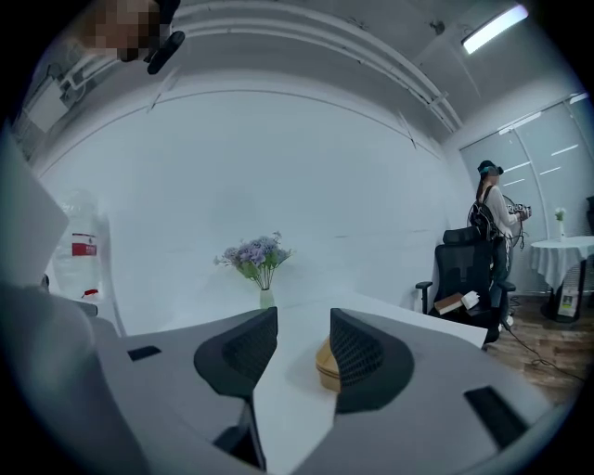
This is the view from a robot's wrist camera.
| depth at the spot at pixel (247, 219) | 62.1 centimetres |
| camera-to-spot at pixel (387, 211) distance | 89.0 centimetres |
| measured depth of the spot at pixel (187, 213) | 54.1 centimetres |
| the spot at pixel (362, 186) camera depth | 84.7 centimetres |
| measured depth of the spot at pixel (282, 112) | 75.1 centimetres |
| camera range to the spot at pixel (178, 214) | 52.7 centimetres |
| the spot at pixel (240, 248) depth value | 46.5 centimetres |
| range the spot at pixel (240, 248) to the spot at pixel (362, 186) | 81.5 centimetres |
